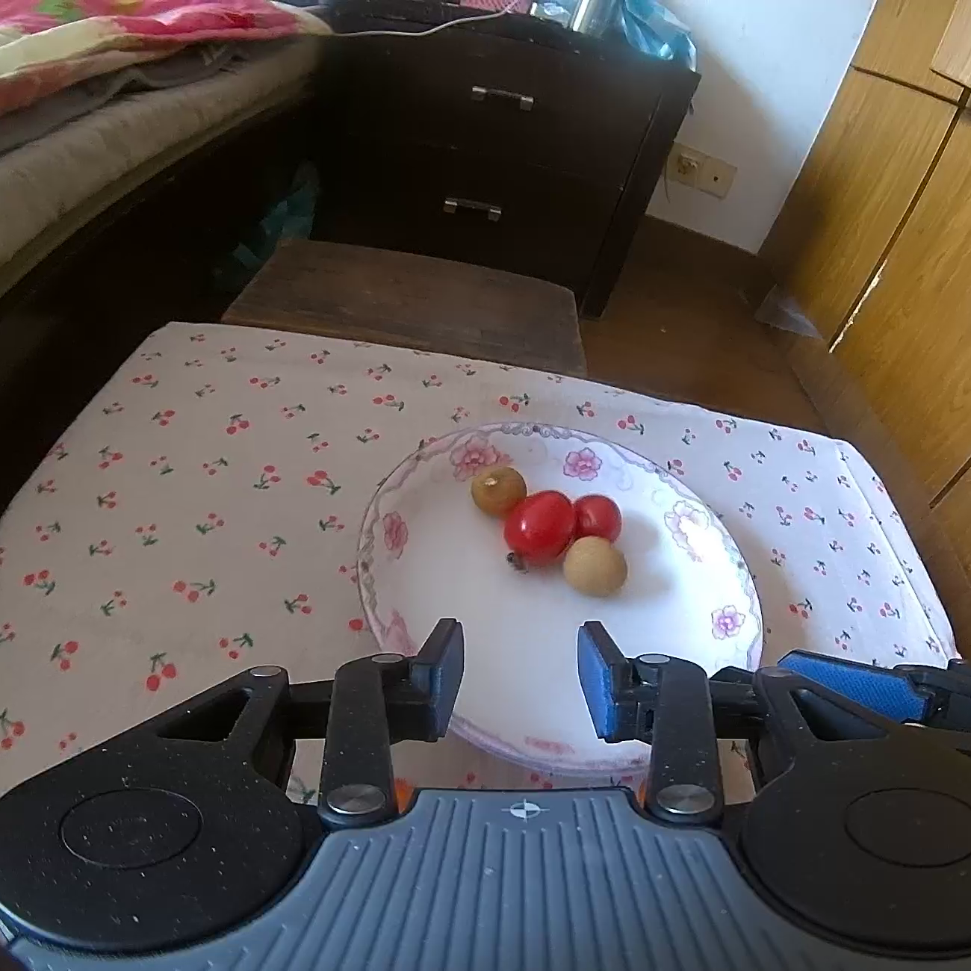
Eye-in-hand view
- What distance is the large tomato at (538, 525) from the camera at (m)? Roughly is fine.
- It's roughly 0.26 m from the lens.
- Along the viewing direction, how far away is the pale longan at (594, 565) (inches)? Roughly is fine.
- 10 in from the camera.
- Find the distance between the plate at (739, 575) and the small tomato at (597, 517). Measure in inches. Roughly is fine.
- 3 in
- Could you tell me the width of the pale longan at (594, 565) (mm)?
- My estimate is 32 mm.
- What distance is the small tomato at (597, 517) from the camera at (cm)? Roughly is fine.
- It's 27 cm away.
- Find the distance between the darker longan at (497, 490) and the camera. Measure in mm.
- 275 mm from the camera.
